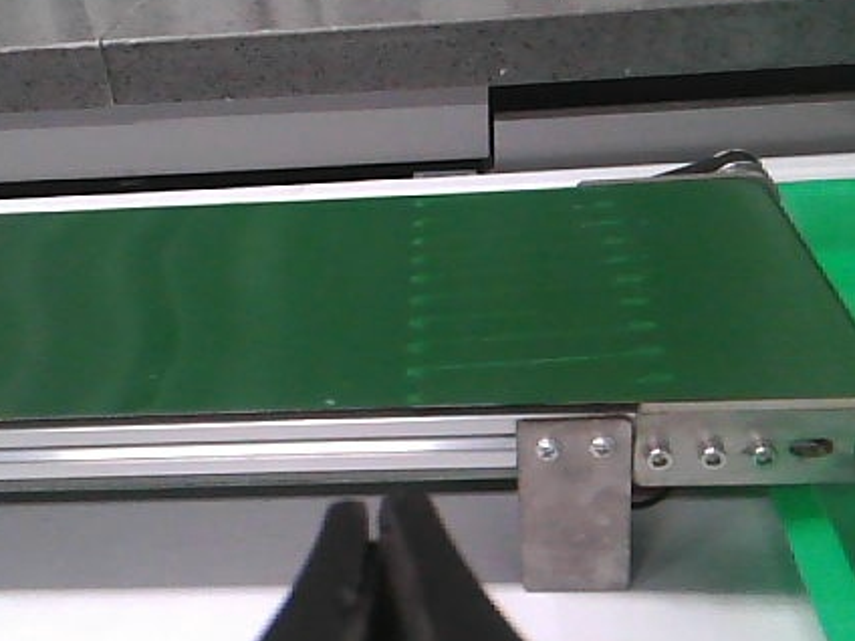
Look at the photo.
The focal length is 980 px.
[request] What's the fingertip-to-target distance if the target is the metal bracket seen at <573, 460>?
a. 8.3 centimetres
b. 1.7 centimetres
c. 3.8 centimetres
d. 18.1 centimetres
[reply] d
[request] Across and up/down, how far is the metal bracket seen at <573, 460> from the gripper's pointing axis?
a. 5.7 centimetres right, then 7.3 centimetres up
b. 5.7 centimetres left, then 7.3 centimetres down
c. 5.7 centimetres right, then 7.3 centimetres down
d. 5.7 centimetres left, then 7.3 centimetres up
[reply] c
